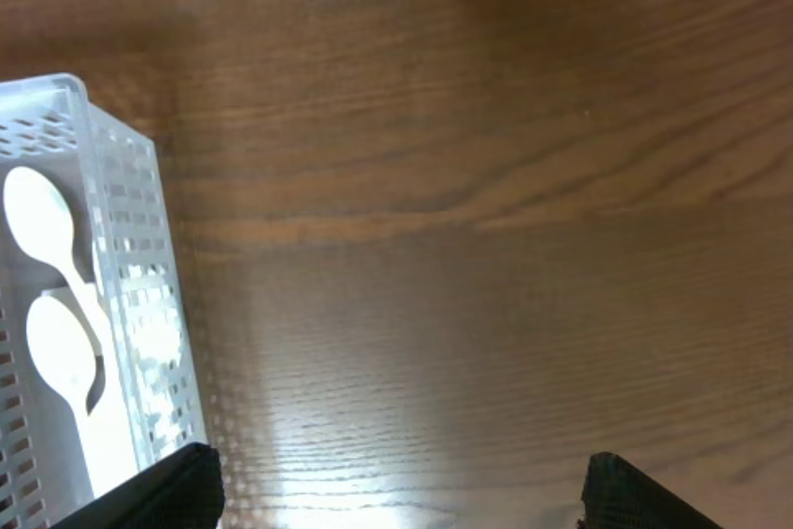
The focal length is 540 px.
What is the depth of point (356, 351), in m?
0.332
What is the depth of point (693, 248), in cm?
32.4
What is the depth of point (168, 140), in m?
0.319
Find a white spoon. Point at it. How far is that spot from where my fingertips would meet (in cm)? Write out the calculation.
Where the fingertips would meet: at (397, 490), depth ≈ 9.5 cm
White spoon: at (35, 206), depth ≈ 31.4 cm
Ahead = object depth - fingertip depth = 31.4 - 9.5 = 21.9 cm
Right of the fingertips ≈ -21.5 cm
Down from the fingertips ≈ -8.7 cm
Total distance = √(ahead² + right² + down²) = √(21.9² + (-21.5)² + (-8.7)²) = 31.9 cm
